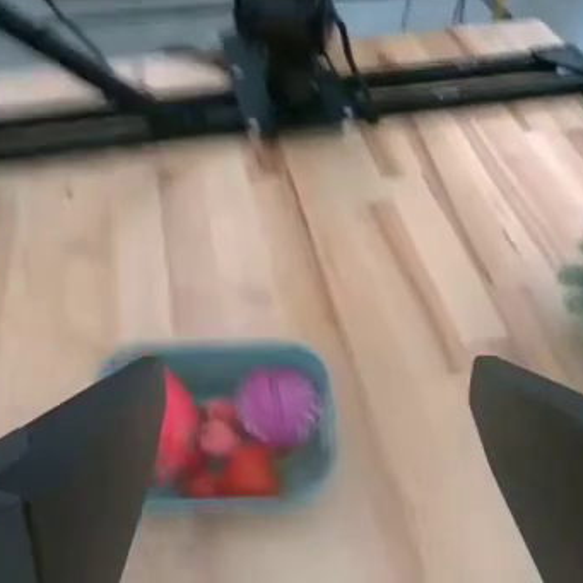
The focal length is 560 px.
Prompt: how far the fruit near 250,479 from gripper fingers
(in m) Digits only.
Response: 0.269

